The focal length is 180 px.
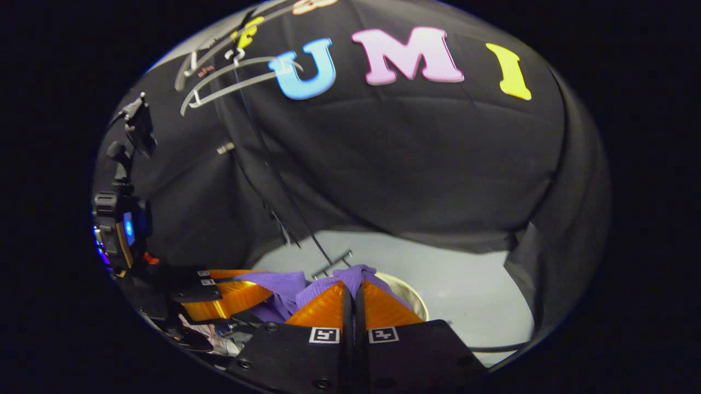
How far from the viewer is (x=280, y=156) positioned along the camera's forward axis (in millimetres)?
858

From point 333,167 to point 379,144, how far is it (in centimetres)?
25.2

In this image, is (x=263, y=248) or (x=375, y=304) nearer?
(x=375, y=304)

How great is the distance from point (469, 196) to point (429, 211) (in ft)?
0.68

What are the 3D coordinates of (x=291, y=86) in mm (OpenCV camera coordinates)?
(-250, -538, 543)

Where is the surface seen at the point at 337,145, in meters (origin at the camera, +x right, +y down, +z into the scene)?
(-0.062, -0.270, 0.708)

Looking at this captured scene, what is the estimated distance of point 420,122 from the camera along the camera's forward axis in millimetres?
513

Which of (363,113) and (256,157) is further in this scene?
(256,157)

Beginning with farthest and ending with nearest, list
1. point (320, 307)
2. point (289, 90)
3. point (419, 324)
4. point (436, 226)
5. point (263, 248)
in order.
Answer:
point (263, 248) → point (436, 226) → point (289, 90) → point (320, 307) → point (419, 324)

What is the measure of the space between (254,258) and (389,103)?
1287 mm

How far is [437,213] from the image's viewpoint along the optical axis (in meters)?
0.75

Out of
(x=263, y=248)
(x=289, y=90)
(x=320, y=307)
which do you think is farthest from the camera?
(x=263, y=248)

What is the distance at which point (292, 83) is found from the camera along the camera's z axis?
532 millimetres

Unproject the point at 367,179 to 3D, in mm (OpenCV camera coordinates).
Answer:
(71, -108, 768)

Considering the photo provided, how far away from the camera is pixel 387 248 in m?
0.88

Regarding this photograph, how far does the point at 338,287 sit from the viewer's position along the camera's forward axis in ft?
0.40

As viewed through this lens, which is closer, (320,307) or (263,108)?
(320,307)

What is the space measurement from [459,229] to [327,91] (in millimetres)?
918

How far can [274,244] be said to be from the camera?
1.15 m

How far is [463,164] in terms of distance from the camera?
0.55 metres

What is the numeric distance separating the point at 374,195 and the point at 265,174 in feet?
2.18

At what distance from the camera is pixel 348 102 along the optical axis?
55.3 cm

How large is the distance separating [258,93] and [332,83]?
1.359ft
